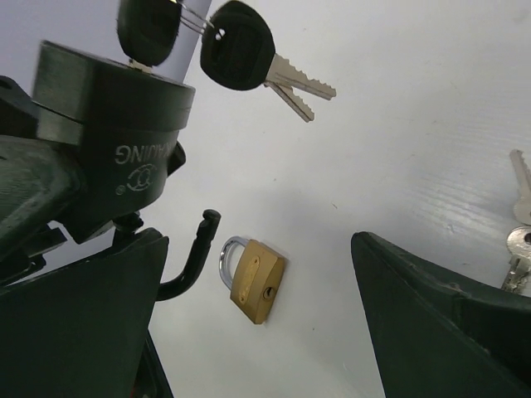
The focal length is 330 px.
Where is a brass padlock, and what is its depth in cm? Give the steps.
Position in the image: (253, 288)
Edges: (237, 305), (259, 242)
Size in the image = √((259 − 237)² + (305 − 242)²) = 67 px
Physical size ≈ 6.5 cm
Distance = focal length × physical size ÷ size in the image = 330 × 6.5 ÷ 67 = 32.0 cm
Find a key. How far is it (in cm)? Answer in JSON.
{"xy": [523, 207], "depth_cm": 17.0}
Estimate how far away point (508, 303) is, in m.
0.07
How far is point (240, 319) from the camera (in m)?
0.34
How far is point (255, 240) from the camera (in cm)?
34.1
